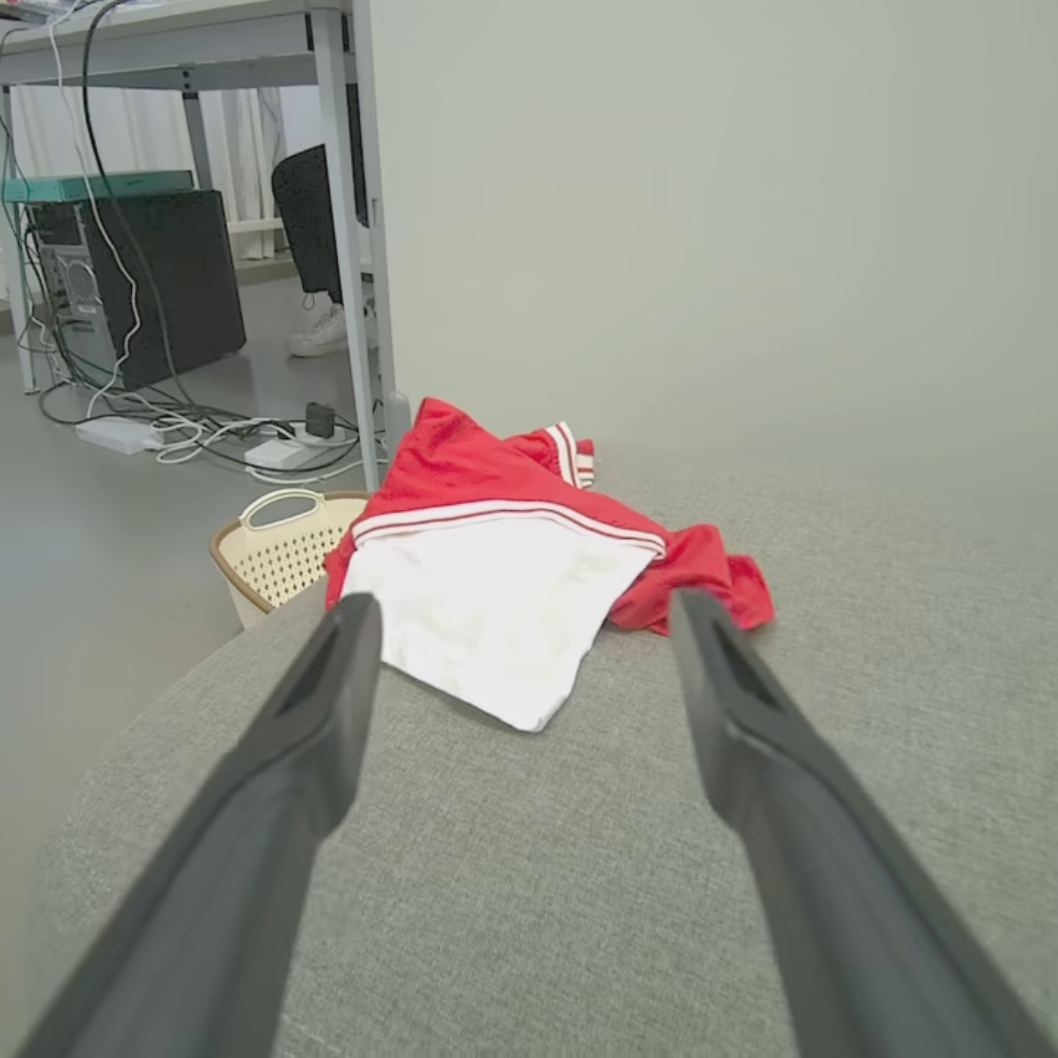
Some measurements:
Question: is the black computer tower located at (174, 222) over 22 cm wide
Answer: Yes.

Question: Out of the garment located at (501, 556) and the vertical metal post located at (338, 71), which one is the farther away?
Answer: The vertical metal post.

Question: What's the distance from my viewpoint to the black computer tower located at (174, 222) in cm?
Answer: About 172.1 cm.

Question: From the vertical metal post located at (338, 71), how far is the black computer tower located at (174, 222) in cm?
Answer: About 105.7 cm.

